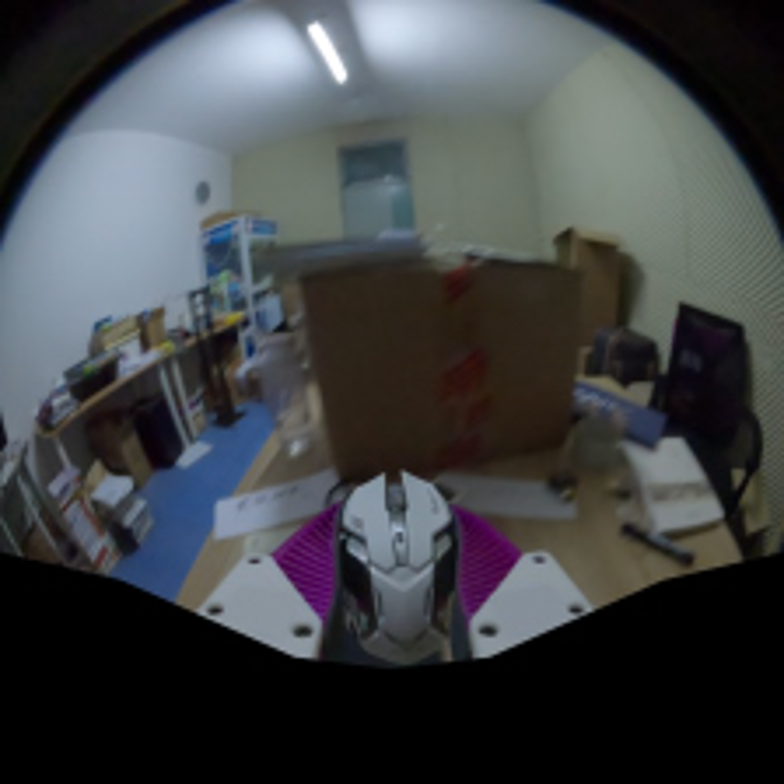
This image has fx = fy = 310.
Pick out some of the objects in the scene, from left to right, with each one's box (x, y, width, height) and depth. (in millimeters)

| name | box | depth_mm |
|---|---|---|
| white paper sheet | [214, 469, 126, 70] | 429 |
| clear plastic container | [256, 332, 56, 126] | 504 |
| large brown cardboard box | [301, 262, 280, 218] | 407 |
| white paper sheet | [438, 472, 140, 50] | 401 |
| large brown cardboard box | [553, 228, 70, 118] | 1567 |
| clear plastic container | [574, 416, 49, 56] | 412 |
| black bag | [588, 326, 70, 59] | 1400 |

